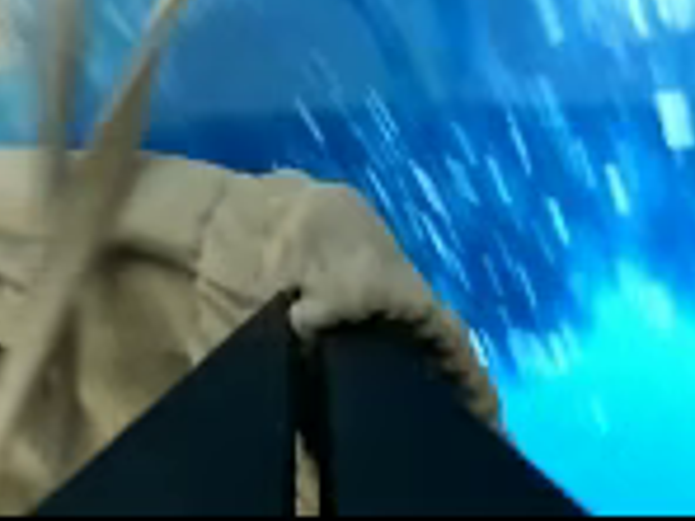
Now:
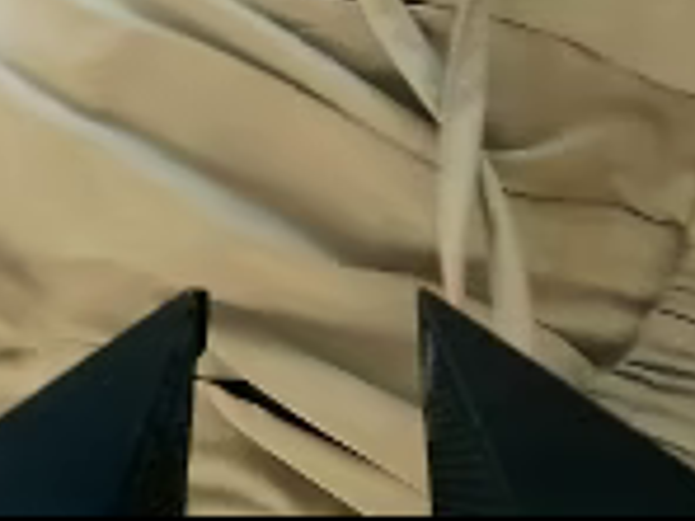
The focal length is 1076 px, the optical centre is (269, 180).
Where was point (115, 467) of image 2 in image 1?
on the gripper
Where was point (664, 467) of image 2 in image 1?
on the gripper
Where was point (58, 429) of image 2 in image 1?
on the gripper
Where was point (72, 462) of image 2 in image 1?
on the gripper
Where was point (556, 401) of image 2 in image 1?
on the gripper
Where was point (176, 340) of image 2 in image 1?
on the gripper
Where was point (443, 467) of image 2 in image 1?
on the gripper
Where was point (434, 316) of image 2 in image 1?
on the gripper
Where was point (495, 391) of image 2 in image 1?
on the gripper
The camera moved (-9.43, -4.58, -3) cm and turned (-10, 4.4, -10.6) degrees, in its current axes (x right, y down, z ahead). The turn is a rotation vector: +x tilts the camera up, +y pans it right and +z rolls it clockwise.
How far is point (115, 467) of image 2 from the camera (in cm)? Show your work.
In image 1: it moves with the camera, so can't triangulate
Depth ~ 11.4 cm
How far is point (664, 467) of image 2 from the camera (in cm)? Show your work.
In image 1: it moves with the camera, so can't triangulate
Depth ~ 11.0 cm
